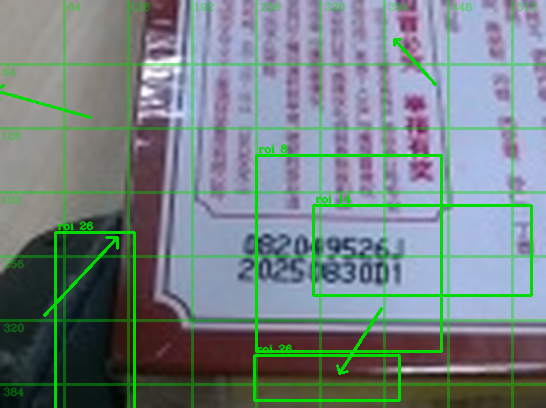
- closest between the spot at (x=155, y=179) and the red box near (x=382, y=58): The spot at (x=155, y=179).
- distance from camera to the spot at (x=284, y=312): 7.9 cm.
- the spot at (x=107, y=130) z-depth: 13.3 cm.
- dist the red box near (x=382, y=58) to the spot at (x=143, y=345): 4.9 cm.
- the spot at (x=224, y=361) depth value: 7.7 cm.
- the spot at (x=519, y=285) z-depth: 8.1 cm.
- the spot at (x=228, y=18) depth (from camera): 9.6 cm.
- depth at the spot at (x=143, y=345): 7.8 cm.
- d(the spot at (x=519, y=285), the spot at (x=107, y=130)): 7.3 cm.
